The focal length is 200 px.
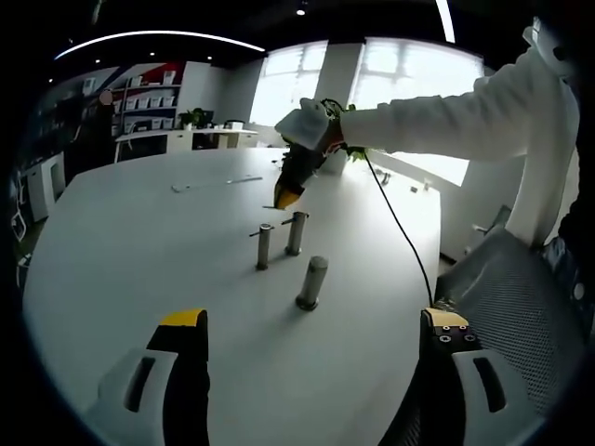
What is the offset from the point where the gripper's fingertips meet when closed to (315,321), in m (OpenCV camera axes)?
(0.003, 0.047, 0.086)

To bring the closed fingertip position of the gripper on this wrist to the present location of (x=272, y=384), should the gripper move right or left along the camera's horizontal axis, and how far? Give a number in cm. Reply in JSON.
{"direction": "left", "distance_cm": 3.6}

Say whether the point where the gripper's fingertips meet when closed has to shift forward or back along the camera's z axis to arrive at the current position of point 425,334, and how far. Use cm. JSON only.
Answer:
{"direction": "back", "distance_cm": 3.4}

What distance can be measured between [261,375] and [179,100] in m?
5.543

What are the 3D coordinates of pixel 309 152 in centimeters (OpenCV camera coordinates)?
(-0.2, -12.3, 31.1)

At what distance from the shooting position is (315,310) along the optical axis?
0.708 feet

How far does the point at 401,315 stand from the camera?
0.747 feet

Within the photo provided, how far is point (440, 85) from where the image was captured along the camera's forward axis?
1561mm

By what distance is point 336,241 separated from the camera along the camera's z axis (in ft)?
1.213

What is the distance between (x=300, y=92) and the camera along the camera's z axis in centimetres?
287.9

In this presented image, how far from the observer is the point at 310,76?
2.677 meters

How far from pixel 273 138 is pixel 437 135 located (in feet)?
12.079

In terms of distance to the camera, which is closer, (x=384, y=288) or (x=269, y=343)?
(x=269, y=343)

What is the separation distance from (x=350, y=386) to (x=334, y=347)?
46mm

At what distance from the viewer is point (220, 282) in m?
0.217

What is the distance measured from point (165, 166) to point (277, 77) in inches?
146.68

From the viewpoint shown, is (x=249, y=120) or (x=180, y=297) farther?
(x=249, y=120)

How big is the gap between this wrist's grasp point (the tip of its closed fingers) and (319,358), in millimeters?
83

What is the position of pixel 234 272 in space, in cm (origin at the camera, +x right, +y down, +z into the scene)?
(-9.8, 6.0, 24.0)

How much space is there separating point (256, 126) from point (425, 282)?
4239mm

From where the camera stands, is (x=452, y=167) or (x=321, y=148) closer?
(x=321, y=148)

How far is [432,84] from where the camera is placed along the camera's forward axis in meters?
1.611

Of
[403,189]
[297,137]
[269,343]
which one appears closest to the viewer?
[269,343]

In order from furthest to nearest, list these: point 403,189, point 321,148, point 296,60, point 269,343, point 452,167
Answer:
point 296,60, point 452,167, point 403,189, point 321,148, point 269,343

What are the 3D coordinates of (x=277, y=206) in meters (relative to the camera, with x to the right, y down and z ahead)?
(-0.060, -0.037, 0.358)

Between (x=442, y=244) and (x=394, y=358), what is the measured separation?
244.9cm

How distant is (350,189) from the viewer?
0.739 metres
